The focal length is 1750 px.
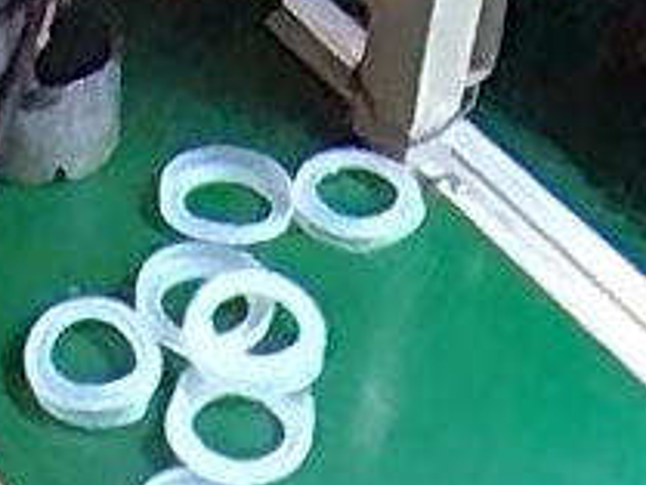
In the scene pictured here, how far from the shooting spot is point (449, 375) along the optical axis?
750 mm

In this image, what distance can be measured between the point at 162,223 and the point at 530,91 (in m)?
0.352

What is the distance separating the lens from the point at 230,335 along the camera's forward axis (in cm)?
71.4

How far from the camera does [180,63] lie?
2.840 feet

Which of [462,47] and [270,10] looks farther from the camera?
[270,10]

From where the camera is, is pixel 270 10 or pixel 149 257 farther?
pixel 270 10

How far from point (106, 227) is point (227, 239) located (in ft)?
0.177

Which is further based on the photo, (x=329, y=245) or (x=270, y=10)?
(x=270, y=10)

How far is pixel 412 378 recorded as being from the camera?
751 millimetres

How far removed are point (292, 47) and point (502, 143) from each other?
138mm

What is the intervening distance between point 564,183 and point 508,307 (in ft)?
0.260

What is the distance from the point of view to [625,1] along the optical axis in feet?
3.056

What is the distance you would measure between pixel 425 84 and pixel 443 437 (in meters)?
0.156

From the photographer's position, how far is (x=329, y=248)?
2.605 ft

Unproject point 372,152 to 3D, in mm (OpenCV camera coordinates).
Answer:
(23, -42, 818)

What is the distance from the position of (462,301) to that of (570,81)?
0.925ft

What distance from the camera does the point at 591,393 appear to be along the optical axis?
0.741 m

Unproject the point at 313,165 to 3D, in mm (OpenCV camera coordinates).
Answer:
(-4, -35, 803)

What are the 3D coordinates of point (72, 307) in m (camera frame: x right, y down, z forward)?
(-0.103, 0.027, 0.715)

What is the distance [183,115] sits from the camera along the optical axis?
0.824 m

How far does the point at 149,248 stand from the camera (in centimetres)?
77.1
